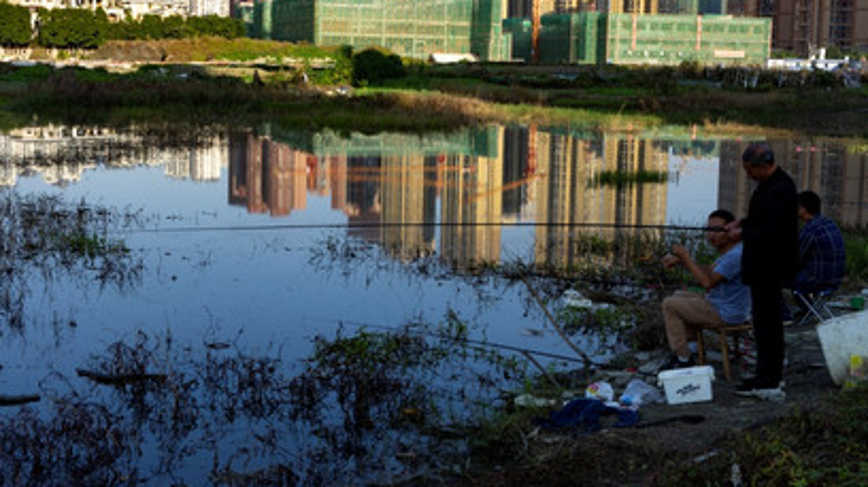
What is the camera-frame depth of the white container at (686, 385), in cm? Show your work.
Edge pixels: (658, 383), (715, 378)
Real size across the line of sight ≈ 39.2 cm
Size in pixels = √((715 - 658)² + (383 - 378)²) = 57 px
Focal length ≈ 1020 px
Depth = focal length × real size / size in pixels = 1020 × 39.2 / 57 = 701.5 cm
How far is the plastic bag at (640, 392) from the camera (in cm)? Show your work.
Edge pixels: (618, 398), (661, 398)
Real size across the line of sight ≈ 30.6 cm
Size in pixels = 661 - 618 = 43 px
Depth = focal length × real size / size in pixels = 1020 × 30.6 / 43 = 725.9 cm
